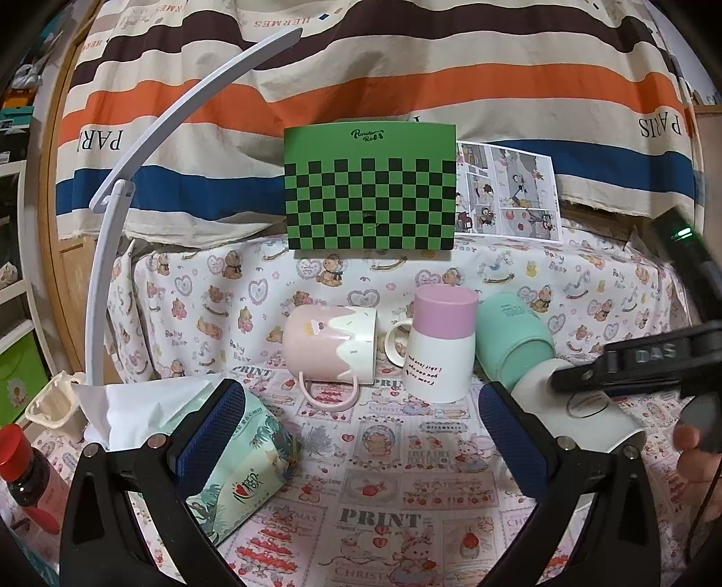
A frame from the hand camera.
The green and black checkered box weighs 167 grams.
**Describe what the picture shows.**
Black gripper jaws reach toward several cups and mugs on a printed cloth, with a green and black checkered box, a printed picture sheet and a striped curtain behind them, and a tissue packet and a white lamp arm at the left.

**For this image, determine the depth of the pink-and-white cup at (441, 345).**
24.7 centimeters or so.

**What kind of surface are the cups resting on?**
They are on a surface covered with a light cloth printed with small pictures and lettering.

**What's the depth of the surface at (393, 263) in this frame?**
Estimated at 29.7 centimeters.

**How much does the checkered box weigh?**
The checkered box weighs 167 grams.

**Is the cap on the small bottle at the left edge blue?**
No, the cap on that bottle is red.

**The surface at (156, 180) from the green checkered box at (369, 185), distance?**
Around 29.1 centimeters.

